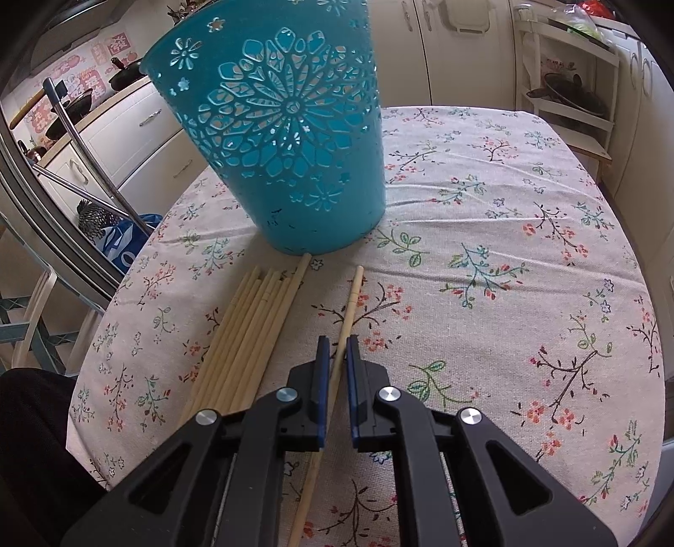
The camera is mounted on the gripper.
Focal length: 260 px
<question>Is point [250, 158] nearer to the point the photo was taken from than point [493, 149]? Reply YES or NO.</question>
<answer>YES</answer>
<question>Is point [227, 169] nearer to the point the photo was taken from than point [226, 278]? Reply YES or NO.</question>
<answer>YES</answer>
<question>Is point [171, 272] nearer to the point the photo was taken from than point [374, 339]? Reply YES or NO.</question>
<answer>NO</answer>
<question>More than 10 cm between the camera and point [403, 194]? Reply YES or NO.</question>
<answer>YES</answer>
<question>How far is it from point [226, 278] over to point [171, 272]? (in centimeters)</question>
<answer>~7.9 cm</answer>
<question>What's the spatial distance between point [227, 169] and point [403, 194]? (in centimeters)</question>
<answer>~13.1 cm</answer>
